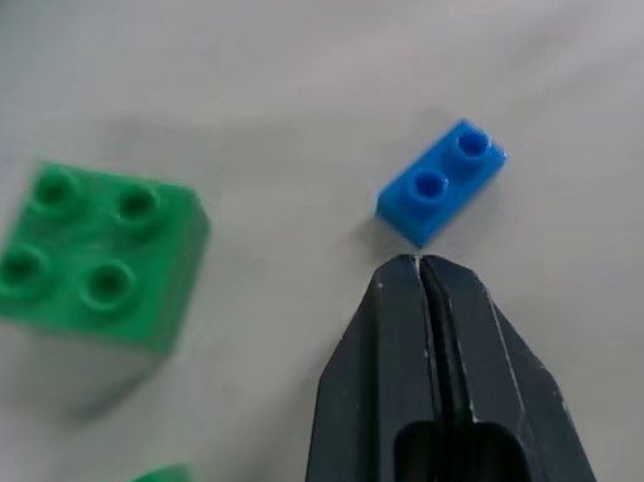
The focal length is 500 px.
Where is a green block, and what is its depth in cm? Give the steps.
Location: (97, 260)
Edge pixels: (78, 330), (115, 176)
Apparent span = √((115 − 78)² + (330 − 176)²) = 158 px
Physical span ≈ 3.2 cm
Depth = focal length × physical span ÷ apparent span = 500 × 3.2 ÷ 158 = 10.1 cm
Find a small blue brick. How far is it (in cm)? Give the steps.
Location: (428, 193)
Edge pixels: (394, 226), (486, 135)
Apparent span = √((486 − 394)² + (226 − 135)²) = 129 px
Physical span ≈ 3.3 cm
Depth = focal length × physical span ÷ apparent span = 500 × 3.3 ÷ 129 = 12.8 cm
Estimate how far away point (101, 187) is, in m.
0.103
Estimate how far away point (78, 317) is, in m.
0.093
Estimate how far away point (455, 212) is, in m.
0.121
